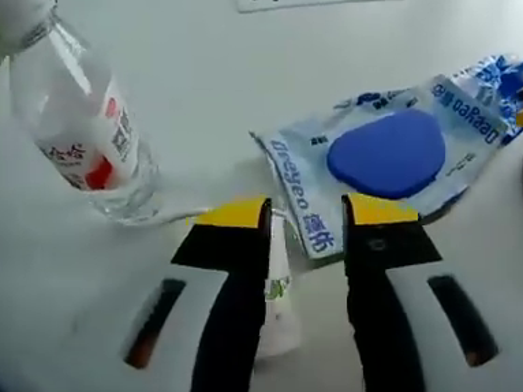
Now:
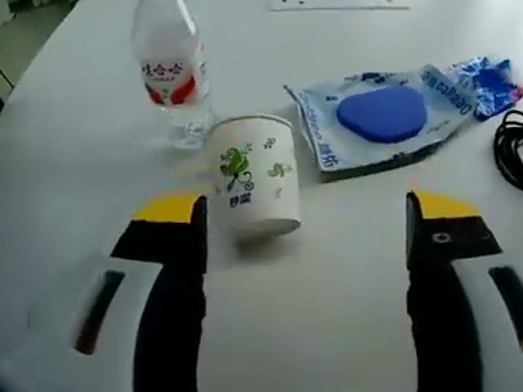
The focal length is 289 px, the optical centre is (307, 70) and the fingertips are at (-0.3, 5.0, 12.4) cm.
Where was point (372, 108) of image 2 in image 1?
[374, 149]
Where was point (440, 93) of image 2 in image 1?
[458, 115]
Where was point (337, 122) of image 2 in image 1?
[330, 176]
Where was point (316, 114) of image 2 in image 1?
[298, 169]
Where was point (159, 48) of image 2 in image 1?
[52, 123]
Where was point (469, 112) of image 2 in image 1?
[496, 139]
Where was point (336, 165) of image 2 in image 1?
[331, 248]
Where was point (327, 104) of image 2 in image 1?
[312, 150]
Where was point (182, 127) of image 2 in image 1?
[118, 204]
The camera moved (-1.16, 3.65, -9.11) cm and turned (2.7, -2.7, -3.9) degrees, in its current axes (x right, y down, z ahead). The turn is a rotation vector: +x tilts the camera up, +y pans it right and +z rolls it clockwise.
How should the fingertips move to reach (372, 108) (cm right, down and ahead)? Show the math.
In image 1: (374, 149)
Lens distortion: small
Corrected for the turn = (374, 149) rotated by (-2.7, 2.7, 3.9) degrees = (383, 170)
Disparity in y = 170 - 108 = 62 px
Pixels from centre = 170 - 70 = 100 px
Depth = (focal length * move down - pixels from centre * move ahead) / disparity = (289 * 3.65 - 100 * (-9.11)) / 62 = (1054.85 - (-911)) / 62 = 1965.85 / 62 = 31.7 cm
Right of the camera: about 7.3 cm
Down from the camera: about 4.3 cm
Offset = (right, down, depth) - fingertips = (7.3, 4.3, 31.7) - (-0.3, 5.0, 12.4) = (7.6, -0.7, 19.3) cm
If I closed now, would that point be between the fingertips? no
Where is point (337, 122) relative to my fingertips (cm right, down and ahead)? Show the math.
In image 1: (330, 176)
Lens distortion: small
Corrected for the turn = (330, 176) rotated by (-2.7, 2.7, 3.9) degrees = (336, 194)
Disparity in y = 194 - 122 = 72 px
Pixels from centre = 194 - 70 = 124 px
Depth = (focal length * move down - pixels from centre * move ahead) / disparity = (289 * 3.65 - 124 * (-9.11)) / 72 = (1054.85 - (-1129.64)) / 72 = 2184.49 / 72 = 30.3 cm
Right of the camera: about 3.3 cm
Down from the camera: about 5.5 cm
Offset = (right, down, depth) - fingertips = (3.3, 5.5, 30.3) - (-0.3, 5.0, 12.4) = (3.6, 0.5, 17.9) cm
If I closed now, would that point be between the fingertips? no
